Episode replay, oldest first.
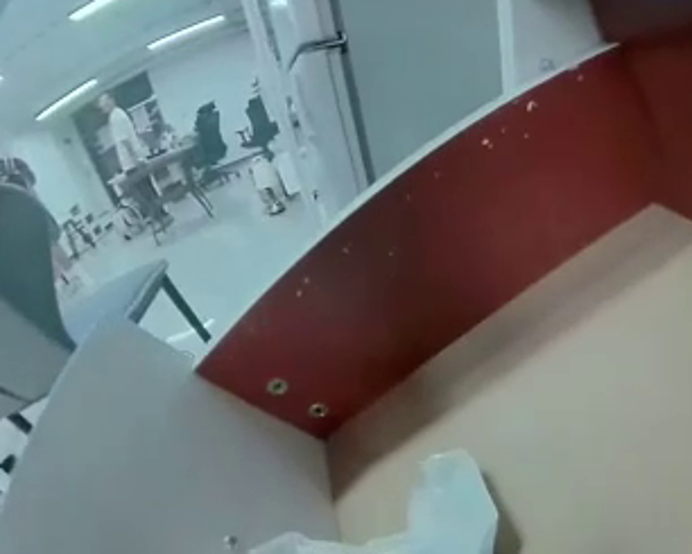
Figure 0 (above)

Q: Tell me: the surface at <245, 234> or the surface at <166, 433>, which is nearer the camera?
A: The surface at <166, 433>
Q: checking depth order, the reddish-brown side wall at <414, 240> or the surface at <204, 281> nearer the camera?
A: The reddish-brown side wall at <414, 240>
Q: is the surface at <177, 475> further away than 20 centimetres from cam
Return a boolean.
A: False
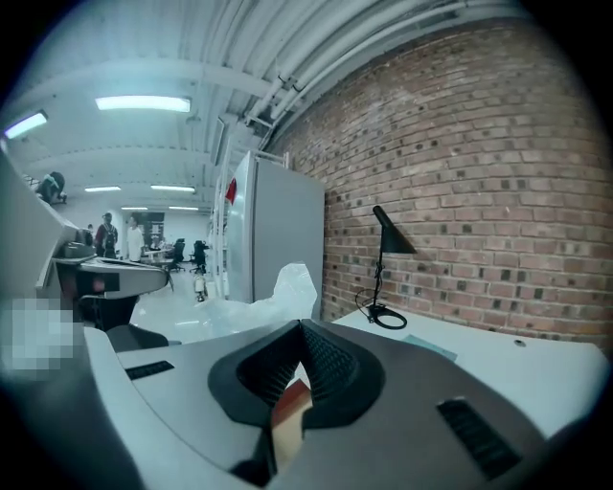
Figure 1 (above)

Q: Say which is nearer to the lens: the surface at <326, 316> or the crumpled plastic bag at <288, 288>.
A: The crumpled plastic bag at <288, 288>
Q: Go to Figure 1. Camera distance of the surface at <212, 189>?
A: 358.1 centimetres
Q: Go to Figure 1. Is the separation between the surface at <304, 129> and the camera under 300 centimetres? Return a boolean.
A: True
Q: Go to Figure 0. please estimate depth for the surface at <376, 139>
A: 50.2 centimetres
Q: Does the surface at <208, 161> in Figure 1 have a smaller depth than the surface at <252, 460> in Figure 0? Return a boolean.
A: False
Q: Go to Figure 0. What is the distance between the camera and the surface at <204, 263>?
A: 215.3 centimetres
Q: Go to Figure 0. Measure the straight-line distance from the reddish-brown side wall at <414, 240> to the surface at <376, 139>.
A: 37.8 centimetres
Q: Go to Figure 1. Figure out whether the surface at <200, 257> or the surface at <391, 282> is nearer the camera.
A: The surface at <391, 282>
